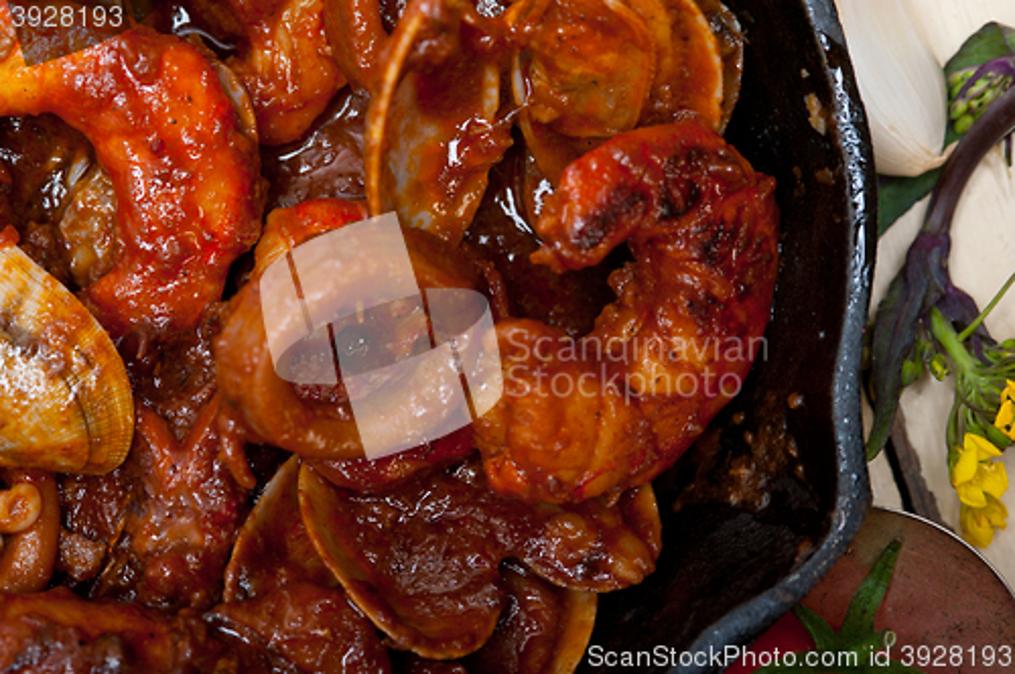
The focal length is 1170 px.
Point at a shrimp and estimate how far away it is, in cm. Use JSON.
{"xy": [650, 319], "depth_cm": 16.3}
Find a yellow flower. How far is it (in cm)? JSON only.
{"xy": [979, 472], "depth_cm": 19.1}
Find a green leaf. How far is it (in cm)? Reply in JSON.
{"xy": [869, 595], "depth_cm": 17.4}
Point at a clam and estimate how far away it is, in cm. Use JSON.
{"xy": [469, 551], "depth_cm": 17.0}
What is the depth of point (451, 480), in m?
0.175
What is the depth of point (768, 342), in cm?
17.4
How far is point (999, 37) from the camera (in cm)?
20.1
